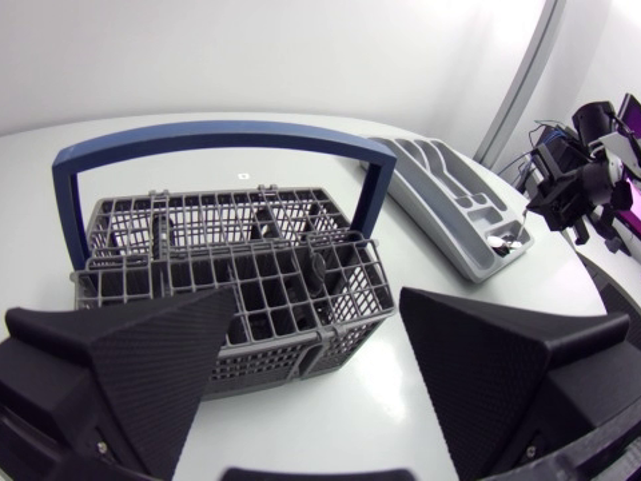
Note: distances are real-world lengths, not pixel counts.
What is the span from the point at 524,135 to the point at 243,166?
5.080ft

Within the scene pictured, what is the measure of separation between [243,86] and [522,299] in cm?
73.5

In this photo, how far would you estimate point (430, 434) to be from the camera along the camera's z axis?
256mm

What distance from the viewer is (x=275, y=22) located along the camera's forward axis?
1.749 ft

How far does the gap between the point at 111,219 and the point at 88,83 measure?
20.11 inches

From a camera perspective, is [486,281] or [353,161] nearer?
[486,281]

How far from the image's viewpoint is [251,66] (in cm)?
59.4

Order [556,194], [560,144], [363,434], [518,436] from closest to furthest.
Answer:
[518,436], [363,434], [556,194], [560,144]

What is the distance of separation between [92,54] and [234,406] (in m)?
0.67

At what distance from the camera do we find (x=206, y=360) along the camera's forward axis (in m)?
0.09

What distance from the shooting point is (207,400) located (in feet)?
0.76

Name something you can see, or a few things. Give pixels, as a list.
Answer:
- organizer (433,201)
- basket (219,211)

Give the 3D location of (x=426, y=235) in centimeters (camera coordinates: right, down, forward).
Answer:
(18.1, -0.6, 49.4)

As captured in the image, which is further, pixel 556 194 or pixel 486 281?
pixel 486 281

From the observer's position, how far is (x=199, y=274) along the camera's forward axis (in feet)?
0.65

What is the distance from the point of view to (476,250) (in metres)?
0.48

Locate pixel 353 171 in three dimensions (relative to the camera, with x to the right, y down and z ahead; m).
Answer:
(0.065, -0.135, 0.581)

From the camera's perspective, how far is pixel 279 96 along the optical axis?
0.69 meters
